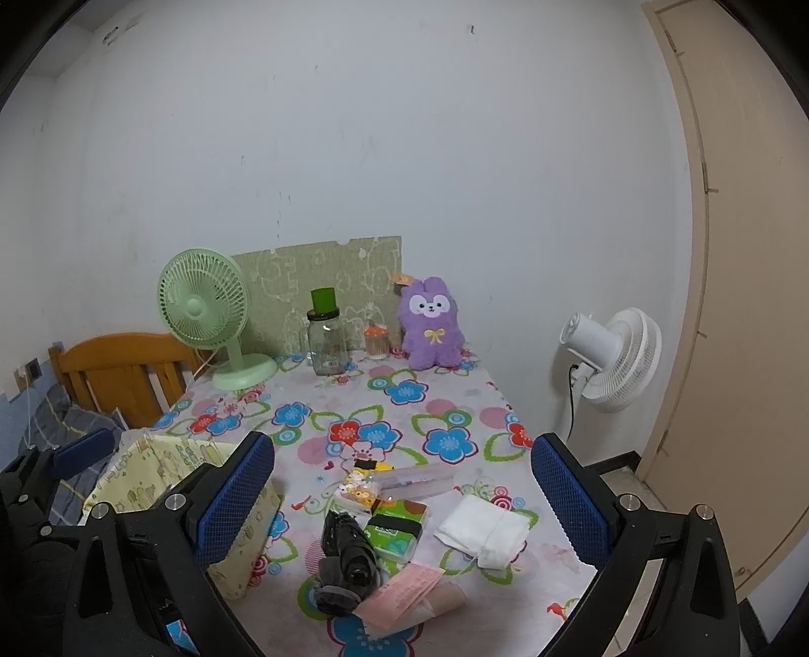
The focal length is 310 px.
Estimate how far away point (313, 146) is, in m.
0.616
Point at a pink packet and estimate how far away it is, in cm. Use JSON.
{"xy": [386, 605], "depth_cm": 19.7}
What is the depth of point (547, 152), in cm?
64.6
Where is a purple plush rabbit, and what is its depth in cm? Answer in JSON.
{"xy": [428, 311], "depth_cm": 68.4}
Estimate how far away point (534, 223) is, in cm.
72.2
